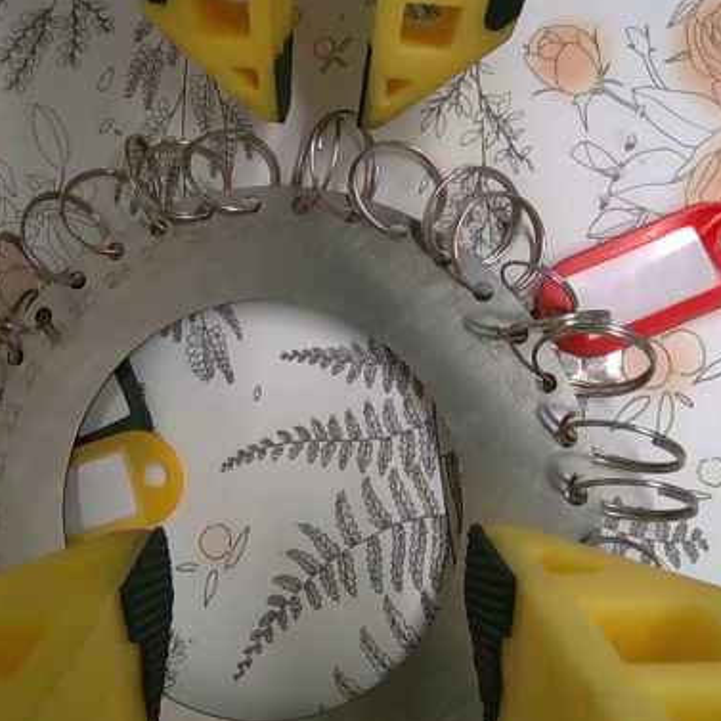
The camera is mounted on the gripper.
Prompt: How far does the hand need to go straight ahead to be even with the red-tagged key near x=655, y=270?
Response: 7.2 centimetres

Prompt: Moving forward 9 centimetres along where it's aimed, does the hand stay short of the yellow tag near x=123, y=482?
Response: no

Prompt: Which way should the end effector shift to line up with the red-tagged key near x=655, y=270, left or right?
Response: right

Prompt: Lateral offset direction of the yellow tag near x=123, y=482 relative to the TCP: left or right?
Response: left

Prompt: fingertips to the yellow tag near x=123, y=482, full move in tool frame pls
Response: 4.3 centimetres to the left, 4.1 centimetres down, 6.3 centimetres forward

